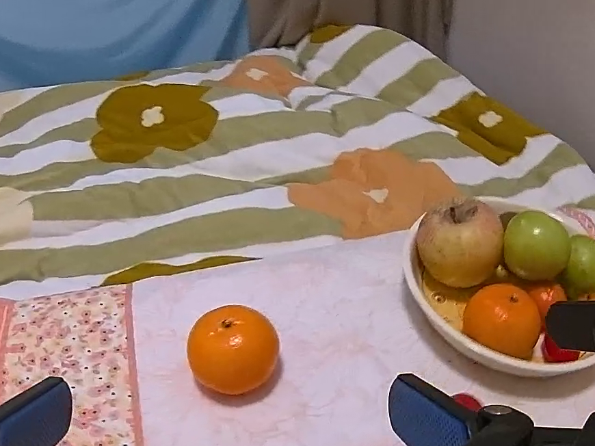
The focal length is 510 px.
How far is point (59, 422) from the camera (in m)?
0.129
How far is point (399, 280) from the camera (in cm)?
40.3
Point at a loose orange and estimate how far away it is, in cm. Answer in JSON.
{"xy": [232, 351], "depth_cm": 31.6}
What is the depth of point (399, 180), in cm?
80.2
